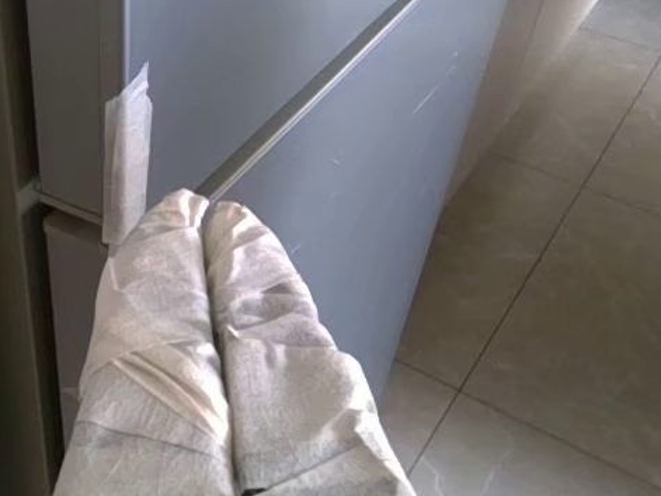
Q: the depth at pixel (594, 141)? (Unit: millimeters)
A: 1937 millimeters
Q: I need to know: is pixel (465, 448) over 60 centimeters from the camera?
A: yes
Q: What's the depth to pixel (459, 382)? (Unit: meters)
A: 1.432 meters
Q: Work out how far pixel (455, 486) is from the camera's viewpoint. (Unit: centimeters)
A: 130.1 centimeters
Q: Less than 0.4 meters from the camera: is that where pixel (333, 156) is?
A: no
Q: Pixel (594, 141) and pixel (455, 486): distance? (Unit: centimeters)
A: 89.2 centimeters
